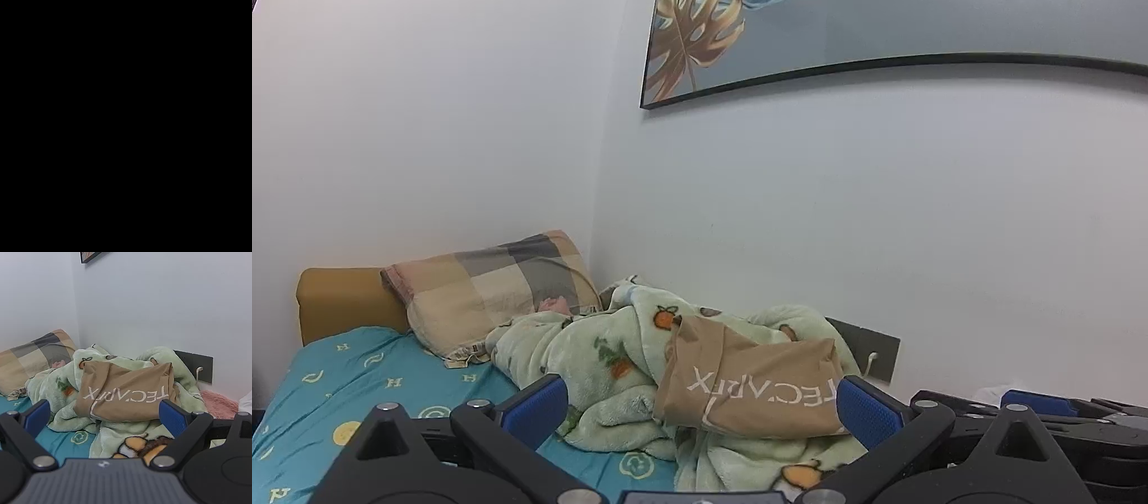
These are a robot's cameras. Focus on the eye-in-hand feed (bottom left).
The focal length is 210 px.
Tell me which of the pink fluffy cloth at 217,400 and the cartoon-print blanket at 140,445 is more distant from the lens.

the pink fluffy cloth

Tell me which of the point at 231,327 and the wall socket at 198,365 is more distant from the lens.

the wall socket at 198,365

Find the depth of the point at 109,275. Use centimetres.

98.2 cm

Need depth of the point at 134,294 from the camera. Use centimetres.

84.4 cm

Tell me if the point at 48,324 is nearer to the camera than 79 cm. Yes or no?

no

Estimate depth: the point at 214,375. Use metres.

0.581 m

